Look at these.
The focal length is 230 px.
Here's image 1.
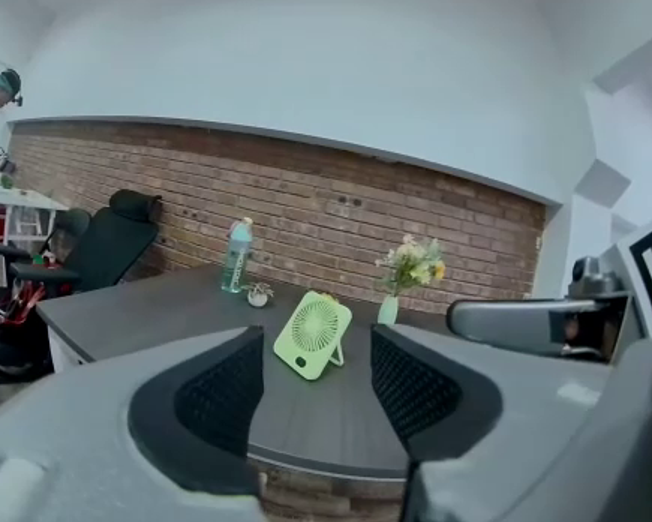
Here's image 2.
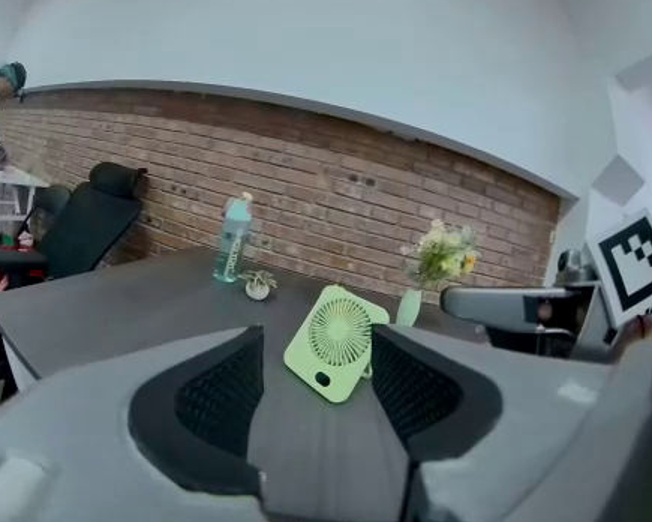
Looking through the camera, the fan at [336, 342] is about 377 mm away.
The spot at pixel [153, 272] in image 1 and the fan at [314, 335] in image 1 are 1162 mm apart.
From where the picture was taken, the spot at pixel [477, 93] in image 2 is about 667 mm away.
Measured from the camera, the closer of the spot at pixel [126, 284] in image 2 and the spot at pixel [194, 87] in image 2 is the spot at pixel [126, 284] in image 2.
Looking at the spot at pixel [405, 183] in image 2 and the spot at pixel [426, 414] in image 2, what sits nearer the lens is the spot at pixel [426, 414] in image 2.
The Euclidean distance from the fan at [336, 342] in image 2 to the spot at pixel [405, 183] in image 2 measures 755 mm.
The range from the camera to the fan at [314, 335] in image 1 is 488 mm.
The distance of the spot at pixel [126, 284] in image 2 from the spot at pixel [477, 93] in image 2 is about 1356 mm.
